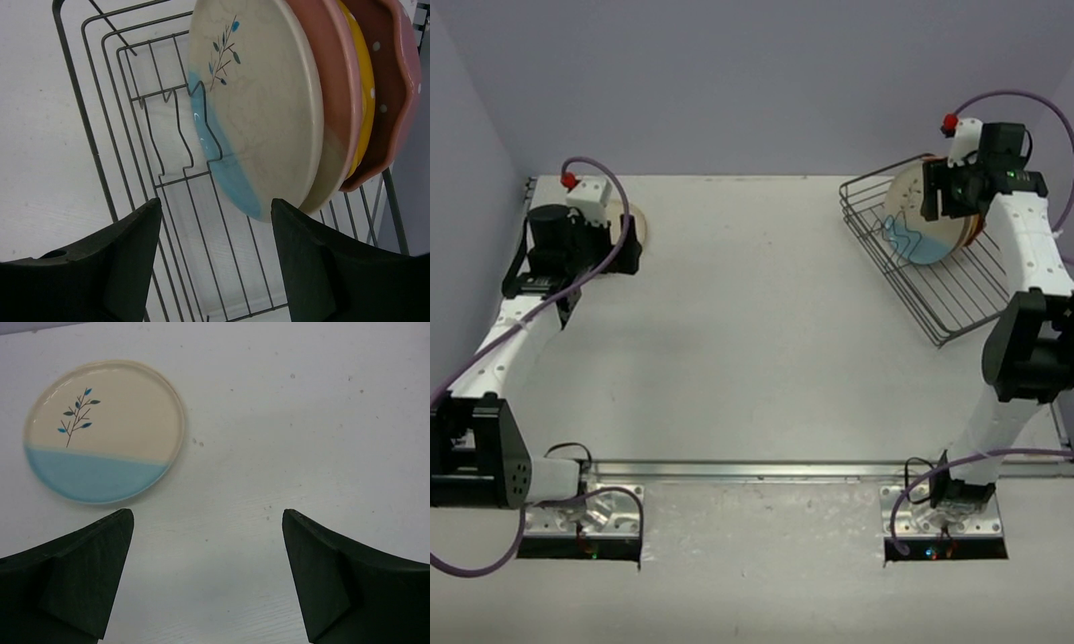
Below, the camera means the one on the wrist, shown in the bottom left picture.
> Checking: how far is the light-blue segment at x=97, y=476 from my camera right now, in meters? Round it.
Somewhere near 0.34 m.
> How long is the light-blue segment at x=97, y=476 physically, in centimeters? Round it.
around 15 cm
